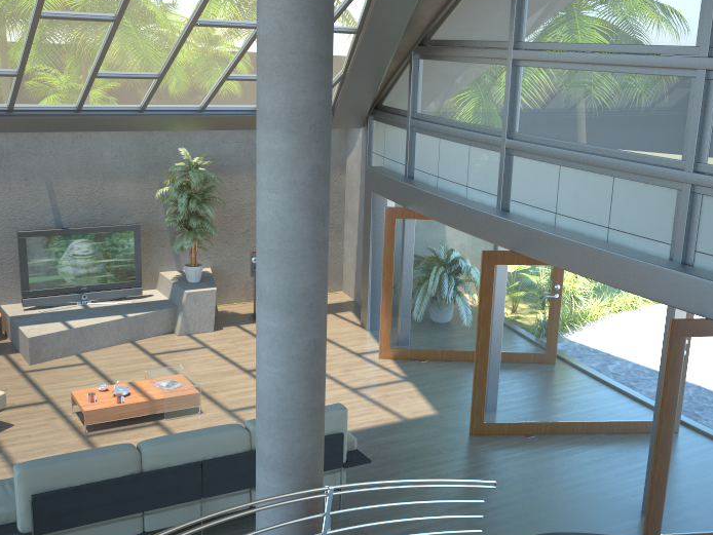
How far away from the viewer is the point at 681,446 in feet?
23.3

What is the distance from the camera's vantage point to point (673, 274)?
7082 mm

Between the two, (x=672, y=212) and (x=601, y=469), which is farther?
(x=601, y=469)

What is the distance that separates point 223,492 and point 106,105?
5.77 m

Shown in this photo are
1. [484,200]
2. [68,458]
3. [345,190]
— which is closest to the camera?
[68,458]

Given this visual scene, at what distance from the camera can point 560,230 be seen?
8.50m

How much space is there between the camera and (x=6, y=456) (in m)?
8.69

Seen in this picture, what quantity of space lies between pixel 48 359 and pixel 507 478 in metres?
5.94

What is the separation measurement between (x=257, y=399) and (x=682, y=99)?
440 cm

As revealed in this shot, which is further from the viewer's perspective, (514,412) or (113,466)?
(514,412)

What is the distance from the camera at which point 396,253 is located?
11371 mm

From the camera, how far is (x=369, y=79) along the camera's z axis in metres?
11.7

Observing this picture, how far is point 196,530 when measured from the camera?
12.0ft

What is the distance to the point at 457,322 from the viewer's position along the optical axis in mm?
11578

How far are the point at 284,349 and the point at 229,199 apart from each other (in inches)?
355

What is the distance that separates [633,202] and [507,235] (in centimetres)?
154

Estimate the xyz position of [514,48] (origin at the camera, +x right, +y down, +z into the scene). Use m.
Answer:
(1.58, -2.19, 9.14)

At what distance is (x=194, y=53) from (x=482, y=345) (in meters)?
4.54

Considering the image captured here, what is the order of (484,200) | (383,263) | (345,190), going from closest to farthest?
1. (484,200)
2. (383,263)
3. (345,190)

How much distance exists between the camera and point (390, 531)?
24.6 feet

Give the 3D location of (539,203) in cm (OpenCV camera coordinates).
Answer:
(181, -63, 897)

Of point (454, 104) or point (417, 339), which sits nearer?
point (454, 104)

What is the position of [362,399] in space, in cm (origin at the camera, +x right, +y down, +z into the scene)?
(7, 151, 1030)
